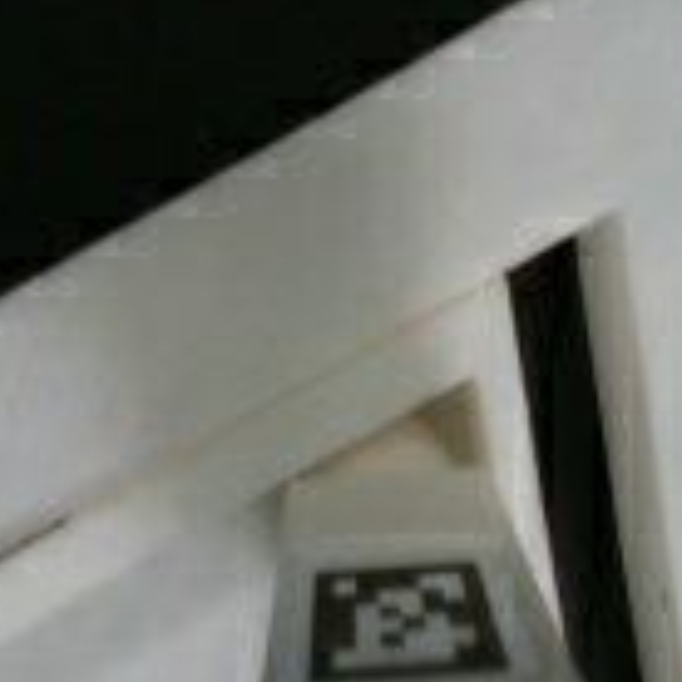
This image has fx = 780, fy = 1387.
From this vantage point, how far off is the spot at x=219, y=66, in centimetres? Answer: 13.9
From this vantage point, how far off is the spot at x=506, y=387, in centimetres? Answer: 11.3
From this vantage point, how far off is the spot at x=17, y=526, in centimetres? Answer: 11.7
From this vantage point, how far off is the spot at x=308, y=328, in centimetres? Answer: 11.4
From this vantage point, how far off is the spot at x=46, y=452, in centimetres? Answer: 11.6
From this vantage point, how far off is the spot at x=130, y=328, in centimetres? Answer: 11.4
